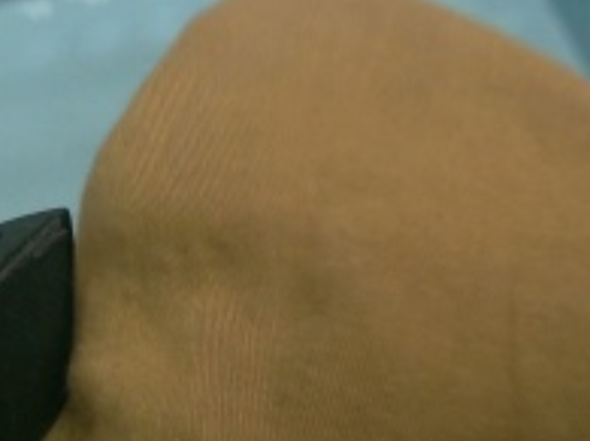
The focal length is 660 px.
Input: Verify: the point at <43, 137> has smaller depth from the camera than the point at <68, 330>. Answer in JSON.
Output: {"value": false}
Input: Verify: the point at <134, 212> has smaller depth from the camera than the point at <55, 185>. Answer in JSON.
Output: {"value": true}
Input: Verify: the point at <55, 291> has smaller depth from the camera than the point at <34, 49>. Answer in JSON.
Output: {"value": true}
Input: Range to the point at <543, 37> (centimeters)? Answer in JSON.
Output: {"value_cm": 17.0}
